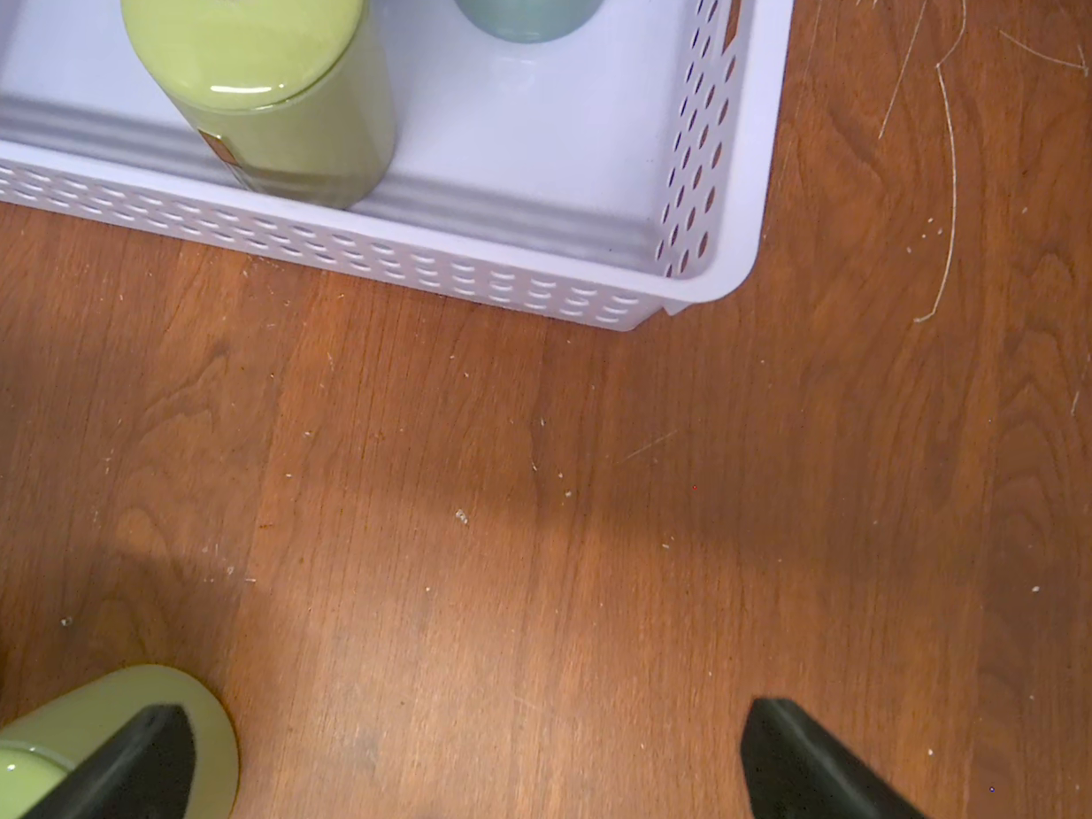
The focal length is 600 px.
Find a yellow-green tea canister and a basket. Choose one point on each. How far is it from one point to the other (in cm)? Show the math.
Yellow-green tea canister: at (248, 20), depth ≈ 18.0 cm
Basket: at (566, 194), depth ≈ 26.6 cm
Gap in the image plane ≈ 11.2 cm
Depth gap = 26.6 − 18.0 = 8.6 cm
Straight-line distance = √(gap in the image plane² + depth gap²) = √(11.2² + 8.6²) = 14.1 cm
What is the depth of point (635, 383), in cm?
25.7
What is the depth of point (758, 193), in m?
0.181
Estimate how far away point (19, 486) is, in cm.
25.6
